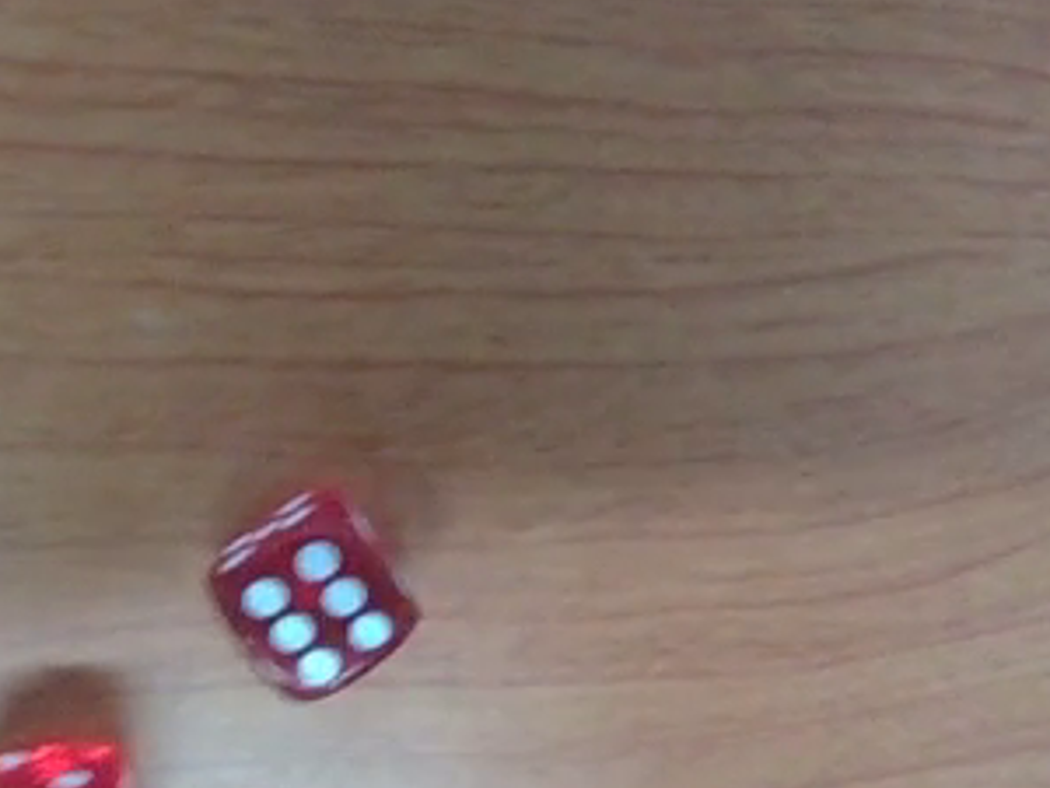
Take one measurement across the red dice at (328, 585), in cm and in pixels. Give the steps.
Actual span ≈ 1.6 cm
Opposite edges: (244, 642), (383, 549)
Span in the image = √((383 - 244)² + (642 - 549)²) = 167 px
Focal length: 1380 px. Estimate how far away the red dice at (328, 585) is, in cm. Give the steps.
Distance from the camera = focal length × actual span / span in the image = 1380 × 1.6 / 167 = 13.2 cm
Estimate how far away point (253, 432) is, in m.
0.139
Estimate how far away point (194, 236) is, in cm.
13.4
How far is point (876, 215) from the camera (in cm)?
14.7
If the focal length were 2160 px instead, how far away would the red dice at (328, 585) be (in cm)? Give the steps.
Distance from the camera = focal length × actual span / span in the image = 2160 × 1.6 / 167 = 20.7 cm
